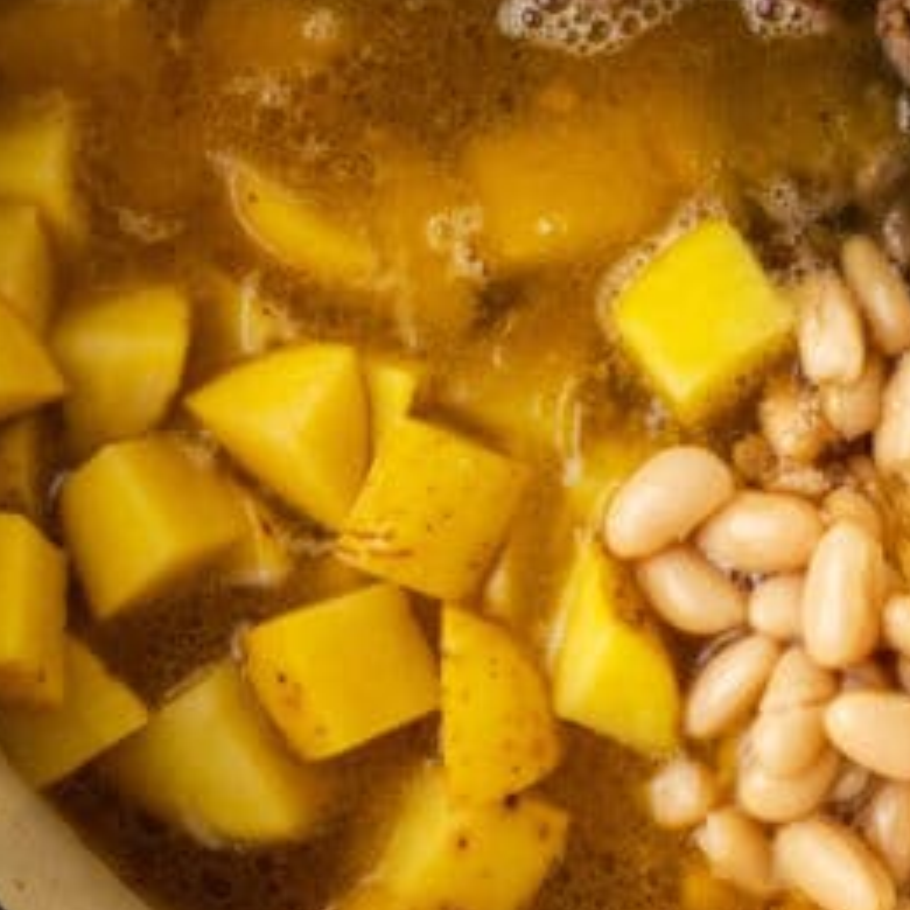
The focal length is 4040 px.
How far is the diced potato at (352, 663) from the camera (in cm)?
68.6
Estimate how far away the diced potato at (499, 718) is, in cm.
68.8
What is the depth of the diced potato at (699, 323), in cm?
69.3
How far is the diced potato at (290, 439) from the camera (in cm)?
68.5
